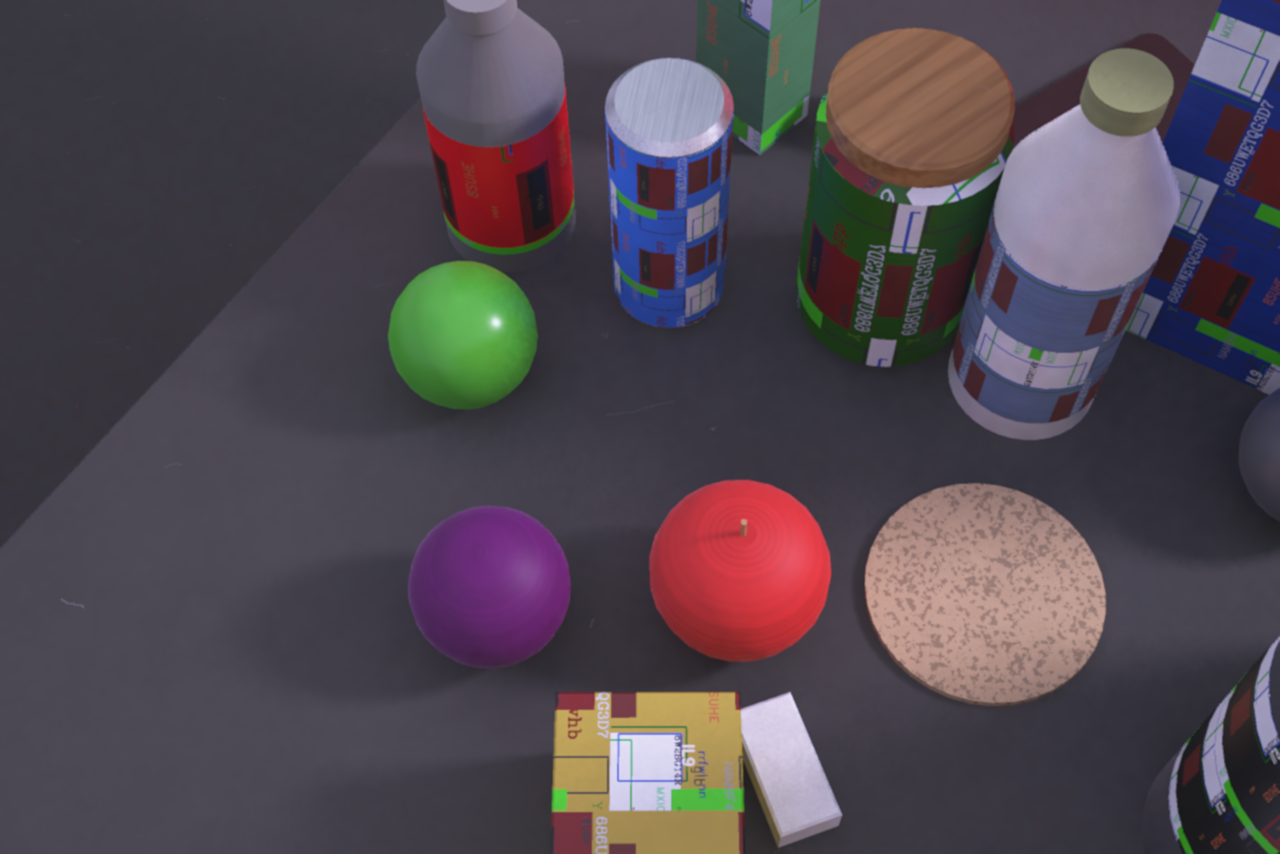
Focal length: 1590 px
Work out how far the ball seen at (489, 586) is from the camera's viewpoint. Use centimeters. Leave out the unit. 62.1
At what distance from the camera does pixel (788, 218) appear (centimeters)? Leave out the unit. 78.6
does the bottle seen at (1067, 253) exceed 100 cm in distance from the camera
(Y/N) N.
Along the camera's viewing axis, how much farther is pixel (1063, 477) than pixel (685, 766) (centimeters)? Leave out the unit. 13.5
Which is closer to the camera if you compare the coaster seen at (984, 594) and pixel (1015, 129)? coaster seen at (984, 594)
